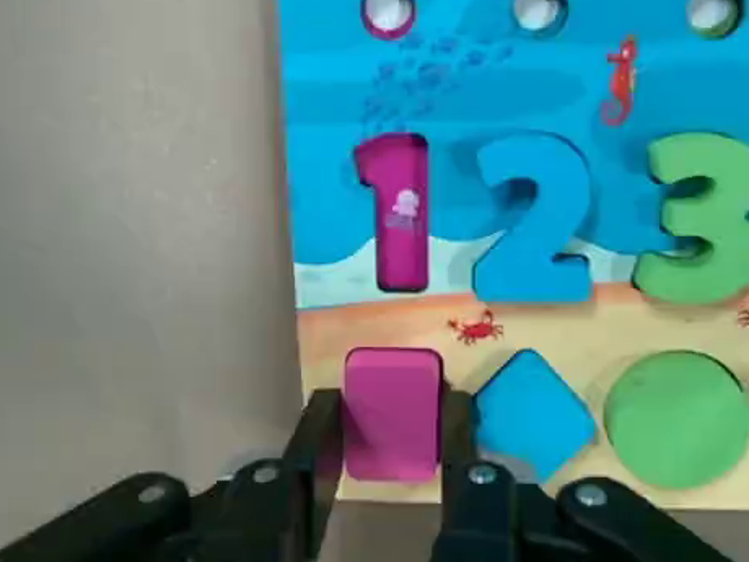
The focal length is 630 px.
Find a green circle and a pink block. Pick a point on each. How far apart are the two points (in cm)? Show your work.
Green circle: at (679, 421), depth ≈ 15.2 cm
Pink block: at (394, 385), depth ≈ 14.8 cm
Gap in the image plane ≈ 6.9 cm
Depth gap = 15.2 - 14.8 = 0.4 cm
Distance = √(gap in the image plane² + depth gap²) = √(6.9² + 0.4²) = 6.9 cm
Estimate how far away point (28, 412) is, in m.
0.173
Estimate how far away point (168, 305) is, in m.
0.163
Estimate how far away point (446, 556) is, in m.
0.080
